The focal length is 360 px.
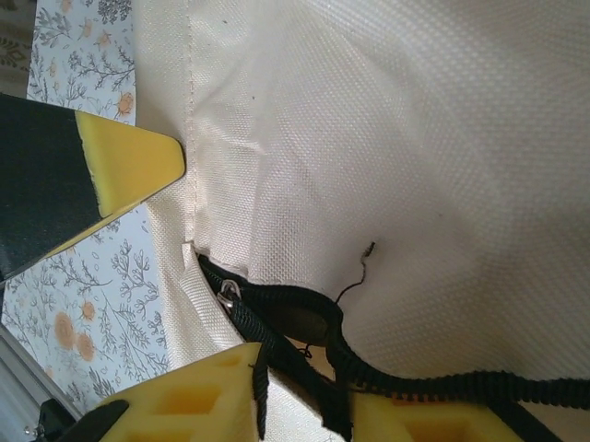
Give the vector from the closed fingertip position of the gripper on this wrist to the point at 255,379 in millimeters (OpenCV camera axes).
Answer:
(-10, -3, -20)

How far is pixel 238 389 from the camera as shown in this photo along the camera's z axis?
0.067m

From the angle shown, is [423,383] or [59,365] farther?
[59,365]

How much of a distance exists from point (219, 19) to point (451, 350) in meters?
0.131

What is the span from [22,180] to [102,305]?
0.867 ft

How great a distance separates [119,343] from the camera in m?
0.327

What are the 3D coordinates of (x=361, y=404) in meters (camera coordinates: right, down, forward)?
(0.011, 0.033, 0.064)

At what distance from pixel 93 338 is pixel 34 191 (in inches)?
11.49

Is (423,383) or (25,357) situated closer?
(423,383)

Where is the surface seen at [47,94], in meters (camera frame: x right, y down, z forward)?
(-0.261, -0.132, 0.372)

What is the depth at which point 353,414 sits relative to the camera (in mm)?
68

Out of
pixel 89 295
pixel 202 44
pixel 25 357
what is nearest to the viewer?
pixel 202 44

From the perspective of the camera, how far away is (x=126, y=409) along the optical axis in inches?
2.39

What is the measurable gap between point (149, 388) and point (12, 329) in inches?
20.02

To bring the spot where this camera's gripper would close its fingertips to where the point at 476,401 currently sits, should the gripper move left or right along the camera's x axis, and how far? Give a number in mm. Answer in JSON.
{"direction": "right", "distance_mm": 30}

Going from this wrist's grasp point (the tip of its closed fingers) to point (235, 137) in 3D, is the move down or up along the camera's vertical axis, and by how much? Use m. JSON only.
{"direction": "up", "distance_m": 0.065}

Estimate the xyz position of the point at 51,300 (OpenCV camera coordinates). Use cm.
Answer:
(-26.9, 8.7, 38.8)

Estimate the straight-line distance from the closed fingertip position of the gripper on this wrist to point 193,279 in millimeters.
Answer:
59

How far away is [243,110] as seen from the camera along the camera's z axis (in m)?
0.127

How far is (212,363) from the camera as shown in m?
0.077

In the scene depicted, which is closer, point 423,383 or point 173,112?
point 423,383

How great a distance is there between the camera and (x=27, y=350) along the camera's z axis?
424 millimetres

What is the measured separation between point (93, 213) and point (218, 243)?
4.2cm

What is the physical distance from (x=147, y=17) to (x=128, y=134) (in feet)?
0.173

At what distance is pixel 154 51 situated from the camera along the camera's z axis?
14.4 centimetres

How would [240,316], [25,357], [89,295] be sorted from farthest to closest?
[25,357], [89,295], [240,316]

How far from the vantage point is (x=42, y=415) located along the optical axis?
15.39 inches
